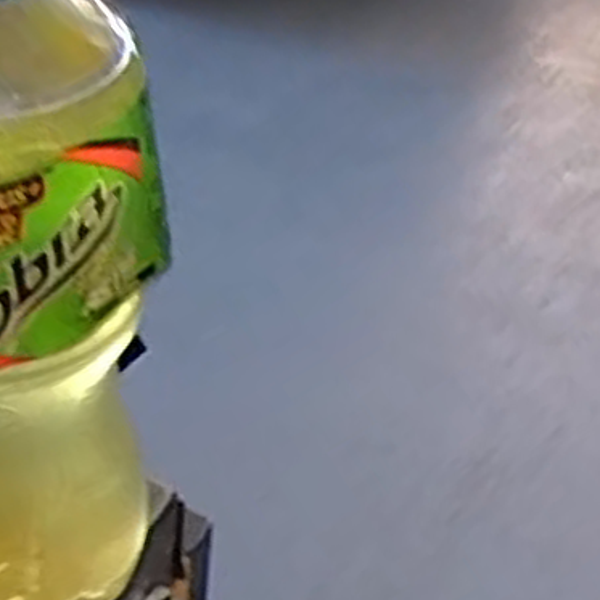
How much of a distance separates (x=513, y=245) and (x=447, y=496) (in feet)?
1.567

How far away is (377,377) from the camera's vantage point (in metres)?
1.321

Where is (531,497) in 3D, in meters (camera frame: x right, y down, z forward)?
(0.244, 0.208, 1.220)

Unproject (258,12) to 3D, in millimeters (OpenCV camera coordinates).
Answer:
(-85, -591, 2282)

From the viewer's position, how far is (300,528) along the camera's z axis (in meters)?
1.139

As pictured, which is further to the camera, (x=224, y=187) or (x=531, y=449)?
(x=224, y=187)

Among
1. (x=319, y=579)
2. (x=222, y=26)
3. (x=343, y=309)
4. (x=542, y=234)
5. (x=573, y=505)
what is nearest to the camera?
(x=319, y=579)

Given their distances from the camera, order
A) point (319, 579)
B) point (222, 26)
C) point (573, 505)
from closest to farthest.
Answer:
1. point (319, 579)
2. point (573, 505)
3. point (222, 26)

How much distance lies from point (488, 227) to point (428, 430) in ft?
1.387

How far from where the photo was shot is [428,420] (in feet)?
4.211

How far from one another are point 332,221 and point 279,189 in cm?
11.2

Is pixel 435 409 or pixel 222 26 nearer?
pixel 435 409

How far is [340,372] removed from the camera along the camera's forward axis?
1.319 meters

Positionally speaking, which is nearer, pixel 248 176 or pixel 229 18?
pixel 248 176

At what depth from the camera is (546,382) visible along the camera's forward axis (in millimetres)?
1351

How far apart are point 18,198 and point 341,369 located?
1.161m

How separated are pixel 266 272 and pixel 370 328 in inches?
6.48

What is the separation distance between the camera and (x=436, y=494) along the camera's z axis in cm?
121.0

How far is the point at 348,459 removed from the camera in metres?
1.221

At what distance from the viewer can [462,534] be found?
117.3 cm

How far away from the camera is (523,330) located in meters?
1.427

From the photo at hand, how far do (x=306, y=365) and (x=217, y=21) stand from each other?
1.111m

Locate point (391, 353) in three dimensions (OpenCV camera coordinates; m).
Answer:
(0.109, 0.063, 1.359)
